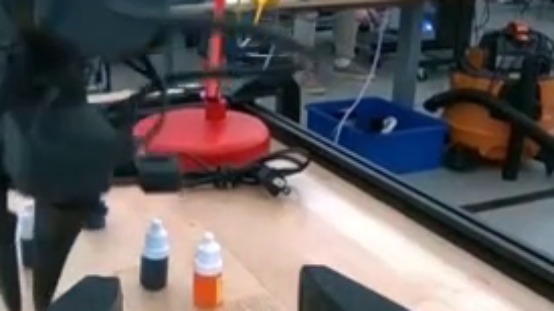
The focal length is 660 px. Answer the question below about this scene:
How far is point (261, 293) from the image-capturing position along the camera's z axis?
439mm

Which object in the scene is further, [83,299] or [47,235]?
[47,235]

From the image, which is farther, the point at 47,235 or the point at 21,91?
the point at 47,235

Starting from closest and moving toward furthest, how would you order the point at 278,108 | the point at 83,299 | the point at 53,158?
the point at 83,299
the point at 53,158
the point at 278,108

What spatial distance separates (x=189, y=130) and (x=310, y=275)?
1.907 feet

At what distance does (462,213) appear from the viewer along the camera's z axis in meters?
0.530

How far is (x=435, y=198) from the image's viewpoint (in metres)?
0.559

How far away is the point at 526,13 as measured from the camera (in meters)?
5.683

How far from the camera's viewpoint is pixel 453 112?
301.8 centimetres

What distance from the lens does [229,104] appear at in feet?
2.620

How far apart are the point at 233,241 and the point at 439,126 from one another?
259.9 cm

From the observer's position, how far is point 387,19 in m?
4.048

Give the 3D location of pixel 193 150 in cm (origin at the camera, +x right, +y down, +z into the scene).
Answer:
(-8.2, -0.5, 62.7)

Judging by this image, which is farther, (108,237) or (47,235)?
(108,237)

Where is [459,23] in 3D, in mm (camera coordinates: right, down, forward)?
(911, -677, 3622)

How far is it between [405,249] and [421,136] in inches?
98.11

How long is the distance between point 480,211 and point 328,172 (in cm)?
208.8

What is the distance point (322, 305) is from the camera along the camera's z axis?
0.097 metres

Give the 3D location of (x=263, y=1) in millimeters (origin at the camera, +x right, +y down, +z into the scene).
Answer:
(-59, -566, 2452)

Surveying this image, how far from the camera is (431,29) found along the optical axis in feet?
12.710

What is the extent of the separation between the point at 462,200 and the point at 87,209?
2.498 m

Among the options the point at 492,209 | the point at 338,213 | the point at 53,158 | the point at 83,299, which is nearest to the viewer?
the point at 83,299

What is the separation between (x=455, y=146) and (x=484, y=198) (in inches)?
15.02
